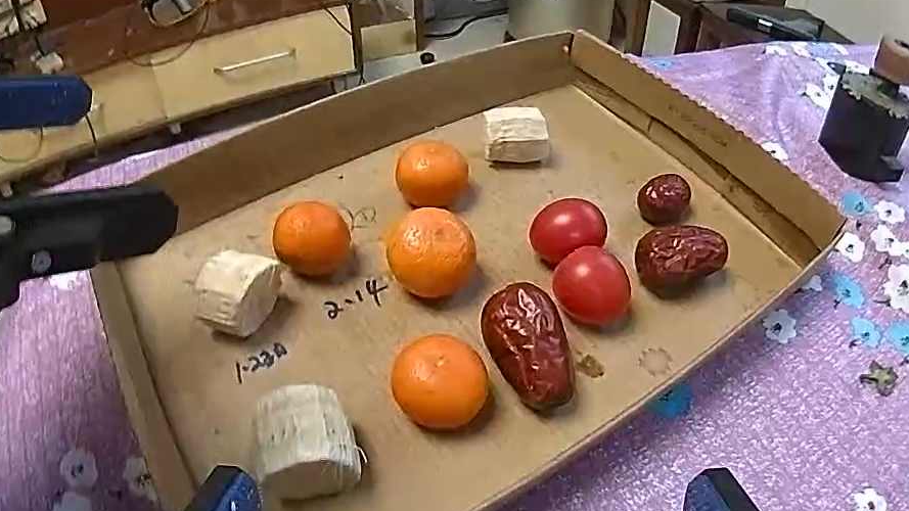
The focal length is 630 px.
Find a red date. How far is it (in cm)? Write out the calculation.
Position in the image: (670, 258)
Edges: (666, 226), (695, 283)
Size in pixels = √((695 − 666)² + (283 − 226)²) = 64 px
Real size ≈ 2.7 cm
Depth = focal length × real size / size in pixels = 630 × 2.7 / 64 = 26.6 cm
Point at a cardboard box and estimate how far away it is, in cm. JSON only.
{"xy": [619, 128], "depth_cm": 35.4}
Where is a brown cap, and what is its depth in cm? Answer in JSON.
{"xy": [898, 63], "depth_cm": 30.3}
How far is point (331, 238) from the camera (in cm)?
25.2
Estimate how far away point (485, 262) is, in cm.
27.9
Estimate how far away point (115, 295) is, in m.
0.236
